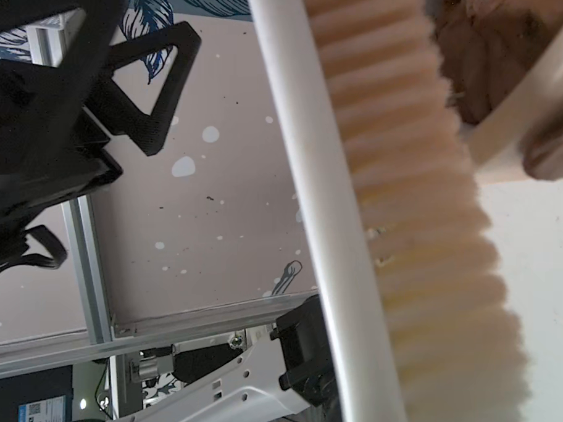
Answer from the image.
**Question:** Pixel (x=26, y=11) from pixel (x=95, y=40), distance in centimetres? Answer in a sentence.
**Answer:** Pixel (x=95, y=40) lies at a distance from pixel (x=26, y=11) of about 2.3 cm.

**Question:** i need the depth for pixel (x=212, y=298)
Use centimetres. Answer in a sentence.
**Answer:** In this image, the depth of pixel (x=212, y=298) is roughly 79.6 cm.

**Question:** From this vantage point, how far off is pixel (x=26, y=11) in centimetres? Tell me briefly.
**Answer:** Measured from the camera, pixel (x=26, y=11) is 17.3 cm away.

**Question:** distance from pixel (x=37, y=367) to pixel (x=71, y=68) in centimetres? Tell me briefly.
**Answer:** From pixel (x=37, y=367) to pixel (x=71, y=68) it is 69.0 cm.

**Question:** Estimate the depth separation of pixel (x=31, y=398) relative to pixel (x=264, y=214). Use centimetres. Answer in a sentence.
**Answer:** Compared with pixel (x=264, y=214), pixel (x=31, y=398) is farther from the lens by 16.9 cm.

**Question:** Estimate how far from the lens pixel (x=71, y=68) is. Use centimetres. Tell me briefly.
**Answer:** The distance from the camera to pixel (x=71, y=68) is 17.6 cm.

**Question:** I want to know how far pixel (x=95, y=40) is from the camera. Use centimetres. Tell me briefly.
**Answer:** The distance from the camera to pixel (x=95, y=40) is 17.6 cm.

**Question:** Tell me how far into the scene pixel (x=37, y=367) sits, measured from the camera. Use centimetres. Tell me briefly.
**Answer:** By my estimate, pixel (x=37, y=367) is 74.8 cm from the camera.

